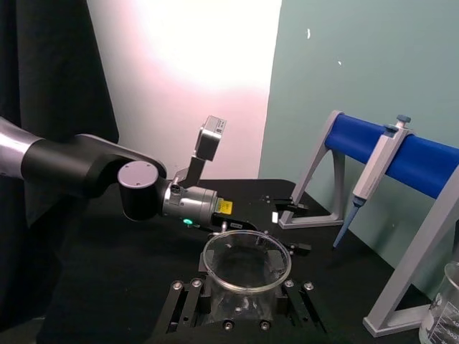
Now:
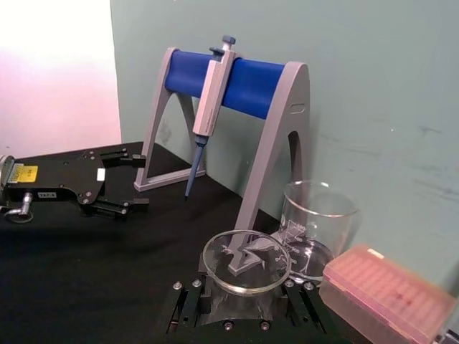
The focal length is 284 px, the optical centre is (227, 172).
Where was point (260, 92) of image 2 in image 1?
[432, 172]
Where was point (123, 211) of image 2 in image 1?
[291, 253]
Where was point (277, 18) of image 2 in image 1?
[457, 96]
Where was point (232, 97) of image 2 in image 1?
[397, 169]
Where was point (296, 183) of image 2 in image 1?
[457, 264]
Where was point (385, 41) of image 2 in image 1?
out of view
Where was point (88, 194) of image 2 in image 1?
[266, 232]
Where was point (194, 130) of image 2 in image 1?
[354, 192]
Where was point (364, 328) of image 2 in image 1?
out of view
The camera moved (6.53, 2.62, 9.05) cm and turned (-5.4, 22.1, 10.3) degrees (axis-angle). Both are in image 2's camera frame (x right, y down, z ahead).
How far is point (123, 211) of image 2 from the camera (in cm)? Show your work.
In image 1: (291, 253)
Lens distortion: small
With the camera's turn undone = (291, 253) rotated by (5.4, -22.1, -10.3) degrees = (191, 221)
Disparity in x = 191 - 123 = 68 px
Pixels from centre = 191 - 227 = -36 px
Depth = (focal length * move right - pixels from centre * move ahead) / disparity = (284 * 6.53 - (-36) * 9.05) / 68 = (1854.52 - (-325.8)) / 68 = 2180.32 / 68 = 32.1 cm
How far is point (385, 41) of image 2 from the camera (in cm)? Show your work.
In image 1: out of view, so can't triangulate
Estimated depth: about 32.3 cm
